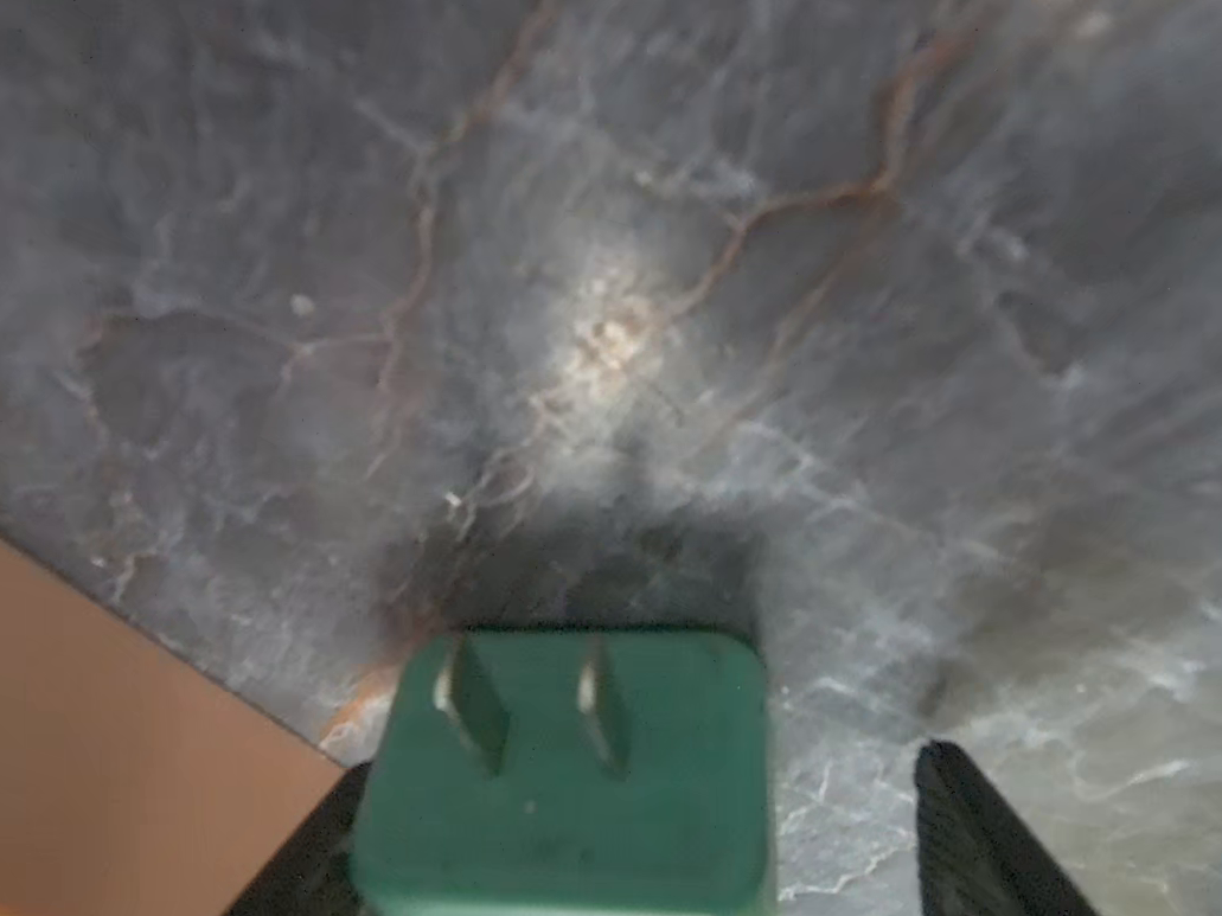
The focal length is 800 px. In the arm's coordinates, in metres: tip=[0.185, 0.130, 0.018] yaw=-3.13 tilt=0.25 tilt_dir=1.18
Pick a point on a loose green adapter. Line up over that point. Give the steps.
Loose green adapter: at (578, 869)
Going straight down, the gripper lands at: (657, 830)
Offset right in the image ≈ -0.007 m
Offset up in the image ≈ 0.020 m, ignoring height (the point only appears below the landing spot because of the viewpoint)
Image right, in the arm's axes = (cos(yaw), sin(yaw)) = (cos(-3.13), sin(-3.13)) = (-1.000, -0.012)
Image up, in the arm's axes = (-sin(yaw), cos(yaw)) = (0.012, -1.000)
Move = offset right · image right + offset up · image up = -0.007 · (-1.000, -0.012) + 0.020 · (0.012, -1.000) = (0.007, -0.020) m
Goal = tip + move = (0.185, 0.130) + (0.007, -0.020) = (0.192, 0.110) m
Length of the move = √(0.007² + (-0.020)²) = 0.021 m
Lined up to begin with (within 0.02 m)? 0.021 ≥ 0.02, so no
